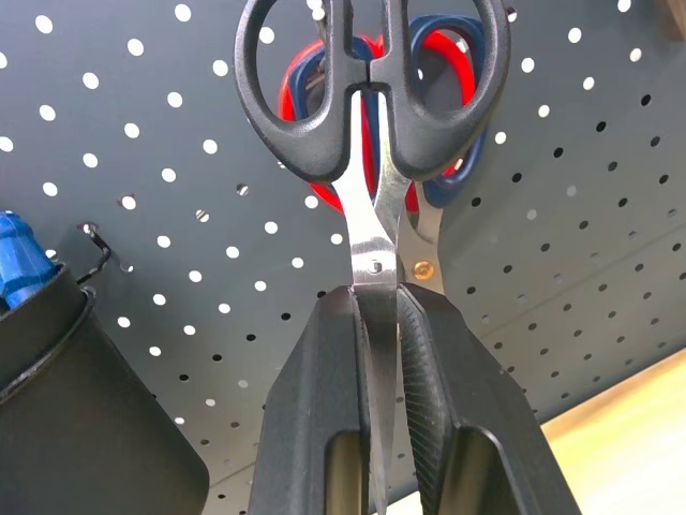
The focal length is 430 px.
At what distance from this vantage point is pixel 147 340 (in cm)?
23.0

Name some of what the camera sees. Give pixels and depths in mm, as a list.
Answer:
- empty metal hook (100, 241): 199 mm
- small black-handled scissors (370, 90): 97 mm

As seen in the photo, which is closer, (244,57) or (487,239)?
(244,57)

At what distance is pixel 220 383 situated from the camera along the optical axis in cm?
25.3

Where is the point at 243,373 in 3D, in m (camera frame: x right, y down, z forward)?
(-0.059, 0.068, 0.252)

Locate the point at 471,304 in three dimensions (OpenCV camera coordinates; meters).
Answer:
(0.076, 0.026, 0.250)

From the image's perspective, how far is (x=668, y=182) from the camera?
22.6 centimetres

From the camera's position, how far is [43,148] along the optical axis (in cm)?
18.1

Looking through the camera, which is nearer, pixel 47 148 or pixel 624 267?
pixel 47 148

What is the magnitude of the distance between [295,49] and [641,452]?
0.986 feet

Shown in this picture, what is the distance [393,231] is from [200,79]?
0.409 feet

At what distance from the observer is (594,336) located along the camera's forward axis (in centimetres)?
27.5

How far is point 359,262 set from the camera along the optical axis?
10.3cm

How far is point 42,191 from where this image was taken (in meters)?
0.188

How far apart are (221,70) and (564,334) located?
0.821 feet

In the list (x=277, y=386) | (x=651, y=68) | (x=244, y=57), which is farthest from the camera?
(x=651, y=68)

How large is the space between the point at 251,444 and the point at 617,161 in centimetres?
27.7

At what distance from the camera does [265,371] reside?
9.96 inches
